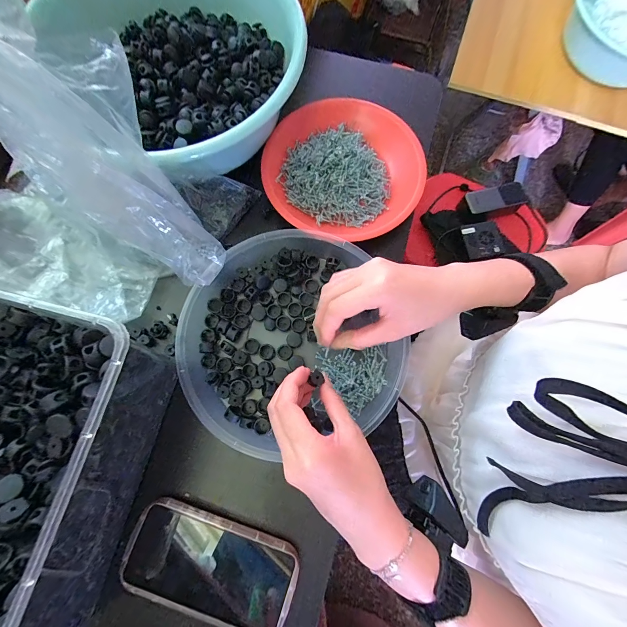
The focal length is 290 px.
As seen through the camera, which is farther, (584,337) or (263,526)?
(263,526)

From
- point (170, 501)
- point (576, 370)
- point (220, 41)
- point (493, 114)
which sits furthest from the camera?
point (493, 114)

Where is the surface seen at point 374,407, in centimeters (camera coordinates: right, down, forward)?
(6.3, 9.8, 30.6)

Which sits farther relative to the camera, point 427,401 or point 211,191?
point 427,401

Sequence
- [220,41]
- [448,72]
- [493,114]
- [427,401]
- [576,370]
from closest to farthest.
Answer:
1. [576,370]
2. [220,41]
3. [427,401]
4. [493,114]
5. [448,72]

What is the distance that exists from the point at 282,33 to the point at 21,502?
1.645 feet

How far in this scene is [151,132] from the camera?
0.312 meters

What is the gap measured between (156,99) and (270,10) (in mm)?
176

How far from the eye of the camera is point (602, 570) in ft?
0.505

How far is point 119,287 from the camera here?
0.330m

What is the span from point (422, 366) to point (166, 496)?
14.71 inches

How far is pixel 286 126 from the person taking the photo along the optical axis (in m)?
0.381

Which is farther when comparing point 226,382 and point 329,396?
point 226,382

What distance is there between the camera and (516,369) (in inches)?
9.45

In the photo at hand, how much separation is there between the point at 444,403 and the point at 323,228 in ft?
0.868

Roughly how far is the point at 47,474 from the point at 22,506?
0.023m

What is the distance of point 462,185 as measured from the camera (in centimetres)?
70.8

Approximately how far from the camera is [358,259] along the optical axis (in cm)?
32.4

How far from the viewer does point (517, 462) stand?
0.212 metres

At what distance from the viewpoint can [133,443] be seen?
261 millimetres

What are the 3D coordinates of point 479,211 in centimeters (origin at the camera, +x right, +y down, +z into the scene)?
(36.1, -22.2, 64.1)

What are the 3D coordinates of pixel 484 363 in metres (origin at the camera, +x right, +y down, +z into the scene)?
(0.172, 0.051, 0.296)

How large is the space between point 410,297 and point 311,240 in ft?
0.469
